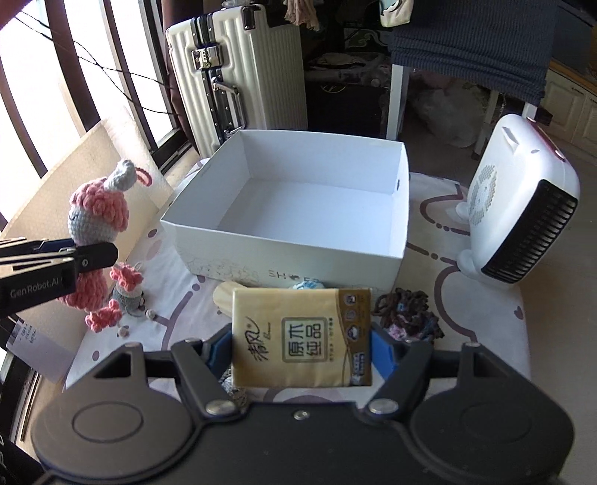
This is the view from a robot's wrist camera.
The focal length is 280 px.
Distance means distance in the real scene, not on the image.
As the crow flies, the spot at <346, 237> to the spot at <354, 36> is 1105 mm.
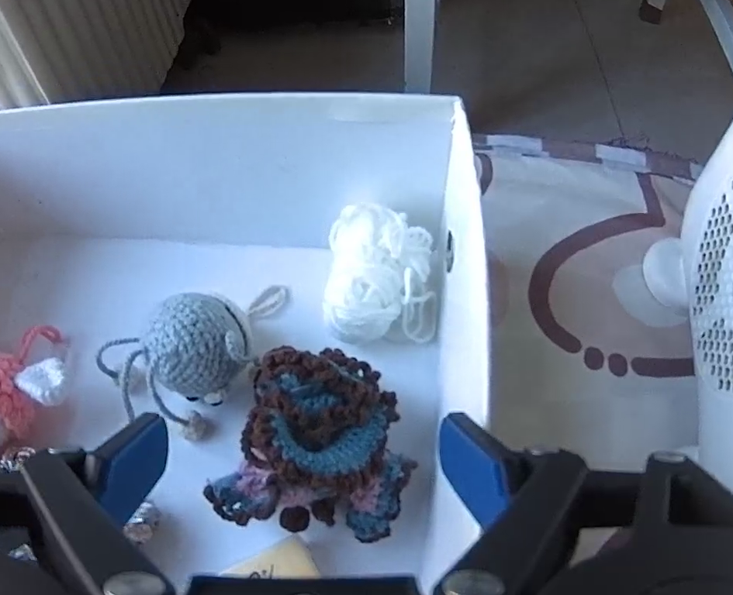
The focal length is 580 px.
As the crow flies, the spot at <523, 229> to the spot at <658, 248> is 90 mm.
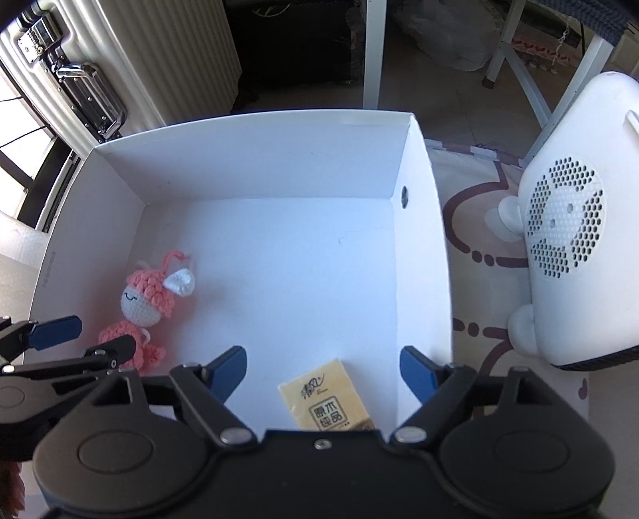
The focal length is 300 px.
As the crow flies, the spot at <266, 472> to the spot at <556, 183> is 305 mm.
